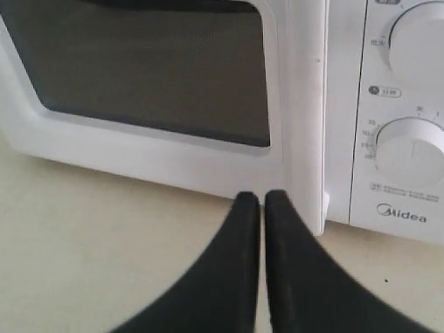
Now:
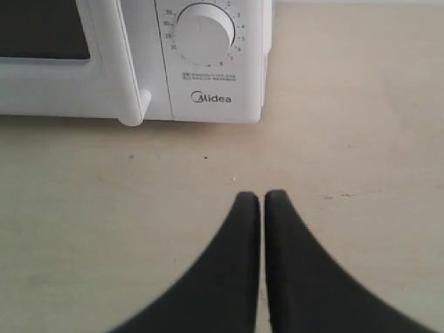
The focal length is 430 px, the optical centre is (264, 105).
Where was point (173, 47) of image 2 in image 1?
[367, 156]
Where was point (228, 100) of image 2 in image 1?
[423, 219]
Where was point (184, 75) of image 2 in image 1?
[374, 186]
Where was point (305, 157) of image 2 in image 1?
out of view
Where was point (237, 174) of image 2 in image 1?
[427, 315]
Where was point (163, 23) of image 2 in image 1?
[361, 131]
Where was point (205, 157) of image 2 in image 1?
[386, 280]
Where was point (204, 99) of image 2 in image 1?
[392, 213]
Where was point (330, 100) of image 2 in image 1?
out of view
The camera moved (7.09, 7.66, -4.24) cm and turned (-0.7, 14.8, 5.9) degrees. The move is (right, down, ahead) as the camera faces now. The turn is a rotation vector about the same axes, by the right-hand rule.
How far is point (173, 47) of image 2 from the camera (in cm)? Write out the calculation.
Same point in image 1: (367, 156)
Lens distortion: small
With the camera's turn undone = (367, 156) rotated by (0.7, -14.8, -5.9) degrees = (258, 144)
Parallax in y = 144 - 47 = 97 px
Pixels from centre = 144 - 105 = 39 px
Depth = (focal length × move down - pixels from centre × move ahead) / parallax = (430 × 7.66 - 39 × (-4.24)) / 97 = (3293.8 - (-165.36)) / 97 = 3459.16 / 97 = 35.7 cm
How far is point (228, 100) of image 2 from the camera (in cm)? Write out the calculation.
Same point in image 1: (423, 219)
Lens distortion: small
With the camera's turn undone = (423, 219) rotated by (0.7, -14.8, -5.9) degrees = (315, 196)
Parallax in y = 196 - 100 = 96 px
Pixels from centre = 196 - 105 = 91 px
Depth = (focal length × move down - pixels from centre × move ahead) / parallax = (430 × 7.66 - 91 × (-4.24)) / 96 = (3293.8 - (-385.84)) / 96 = 3679.64 / 96 = 38.3 cm
